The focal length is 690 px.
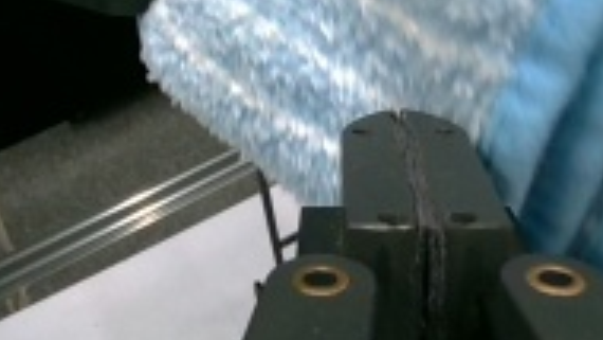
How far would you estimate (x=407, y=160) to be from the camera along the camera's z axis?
9.2 centimetres

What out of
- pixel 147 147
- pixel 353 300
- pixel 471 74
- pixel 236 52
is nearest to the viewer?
pixel 353 300

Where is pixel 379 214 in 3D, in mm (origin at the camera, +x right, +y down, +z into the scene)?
(9, 5, 79)

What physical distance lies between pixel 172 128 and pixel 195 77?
4.489ft

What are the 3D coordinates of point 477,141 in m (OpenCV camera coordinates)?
(0.028, -0.005, 0.107)

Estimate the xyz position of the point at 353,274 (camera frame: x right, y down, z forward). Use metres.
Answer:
(0.005, 0.010, 0.070)

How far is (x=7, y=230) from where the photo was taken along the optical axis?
134.9 cm

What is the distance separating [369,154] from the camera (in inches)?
3.73

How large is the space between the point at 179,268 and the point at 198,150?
1059 millimetres

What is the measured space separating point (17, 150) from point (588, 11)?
1.529 metres

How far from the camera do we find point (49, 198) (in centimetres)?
139.4

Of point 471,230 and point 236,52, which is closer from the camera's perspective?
point 471,230

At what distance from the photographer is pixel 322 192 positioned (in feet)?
0.447

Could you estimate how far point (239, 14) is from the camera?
0.154 m

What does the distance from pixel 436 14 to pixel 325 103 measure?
0.028 metres

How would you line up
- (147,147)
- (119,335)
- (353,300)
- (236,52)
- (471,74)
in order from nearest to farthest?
(353,300), (471,74), (236,52), (119,335), (147,147)

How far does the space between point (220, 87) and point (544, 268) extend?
10.4cm

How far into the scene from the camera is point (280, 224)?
428 mm

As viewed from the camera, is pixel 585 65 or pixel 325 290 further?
pixel 585 65

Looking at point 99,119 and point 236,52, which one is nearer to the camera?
point 236,52

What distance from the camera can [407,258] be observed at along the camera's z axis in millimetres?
77

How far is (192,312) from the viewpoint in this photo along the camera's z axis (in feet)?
1.286

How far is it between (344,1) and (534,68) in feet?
0.141
